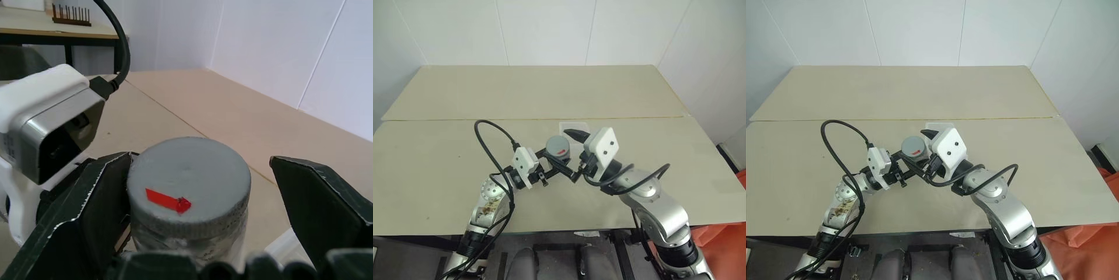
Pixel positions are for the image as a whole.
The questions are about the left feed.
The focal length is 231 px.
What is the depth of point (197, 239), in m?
0.070
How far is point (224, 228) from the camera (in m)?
0.072
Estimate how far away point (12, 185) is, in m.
0.117
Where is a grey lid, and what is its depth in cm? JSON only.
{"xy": [189, 189], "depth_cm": 7.7}
